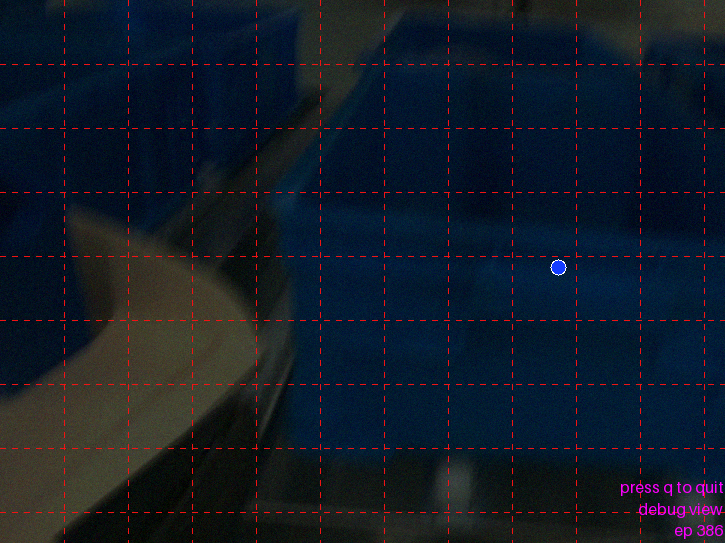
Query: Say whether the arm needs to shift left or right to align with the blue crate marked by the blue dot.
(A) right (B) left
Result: (A)
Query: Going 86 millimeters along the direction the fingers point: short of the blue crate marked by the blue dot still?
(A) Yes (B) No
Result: (A)
